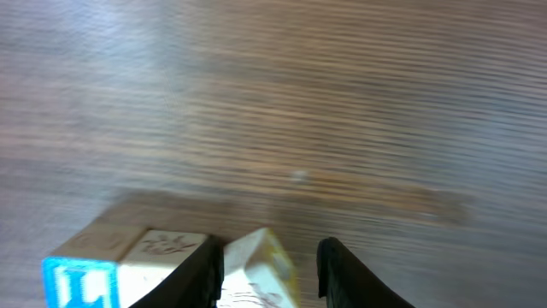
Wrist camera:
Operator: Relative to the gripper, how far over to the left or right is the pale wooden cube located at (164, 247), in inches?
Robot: left 1.9
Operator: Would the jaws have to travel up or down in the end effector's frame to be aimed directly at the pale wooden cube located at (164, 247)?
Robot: down
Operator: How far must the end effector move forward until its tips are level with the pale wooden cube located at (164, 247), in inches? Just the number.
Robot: 0.9
